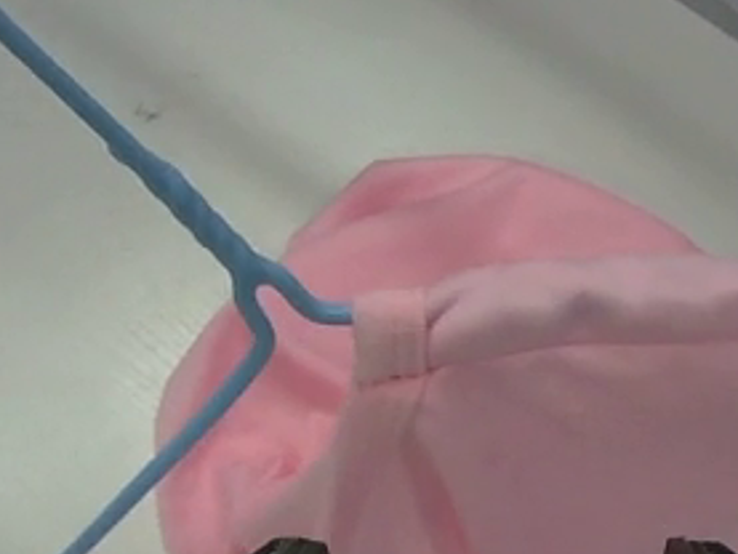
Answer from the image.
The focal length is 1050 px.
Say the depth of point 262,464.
about 51 cm
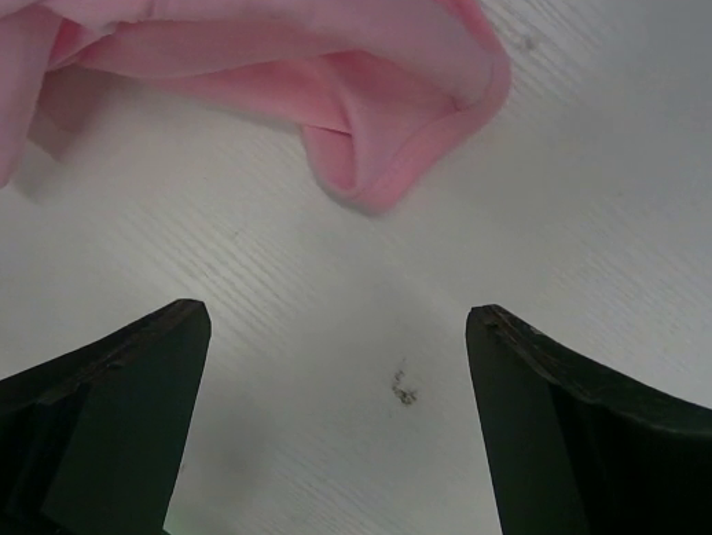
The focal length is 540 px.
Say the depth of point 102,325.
about 25 cm
